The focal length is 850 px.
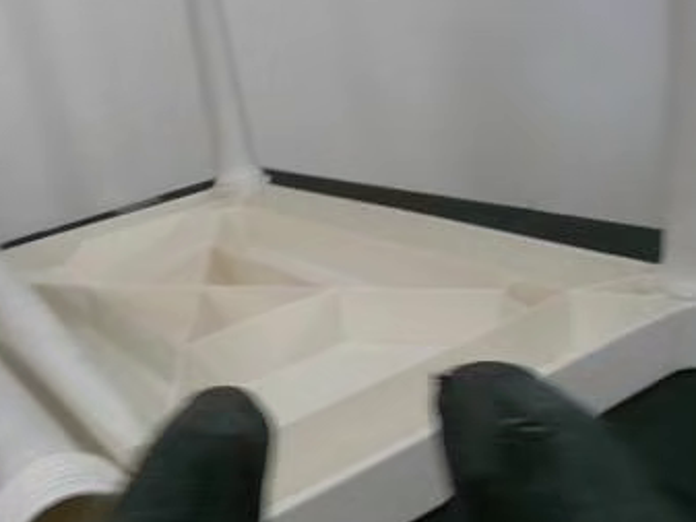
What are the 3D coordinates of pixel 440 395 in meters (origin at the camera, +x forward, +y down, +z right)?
(0.100, 0.016, 0.011)

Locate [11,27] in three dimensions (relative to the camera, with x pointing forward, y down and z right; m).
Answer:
(0.838, -0.232, -0.336)

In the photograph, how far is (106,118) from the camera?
914 millimetres

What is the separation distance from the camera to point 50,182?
0.89m

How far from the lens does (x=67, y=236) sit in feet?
2.35

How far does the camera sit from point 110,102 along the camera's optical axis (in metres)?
0.91

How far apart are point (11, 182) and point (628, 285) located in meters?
0.66

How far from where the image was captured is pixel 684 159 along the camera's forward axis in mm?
405

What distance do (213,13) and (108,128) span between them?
0.24 metres

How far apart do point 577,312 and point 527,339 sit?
34mm

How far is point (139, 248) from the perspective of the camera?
2.164 feet

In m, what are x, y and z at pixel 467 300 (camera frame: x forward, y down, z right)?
(0.464, 0.022, 0.065)

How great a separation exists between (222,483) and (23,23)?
2.848 feet

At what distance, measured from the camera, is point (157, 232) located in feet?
2.26

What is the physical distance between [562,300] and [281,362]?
0.492ft

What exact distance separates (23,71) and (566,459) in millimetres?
880

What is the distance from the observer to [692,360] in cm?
39.6

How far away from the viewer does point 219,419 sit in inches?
3.48
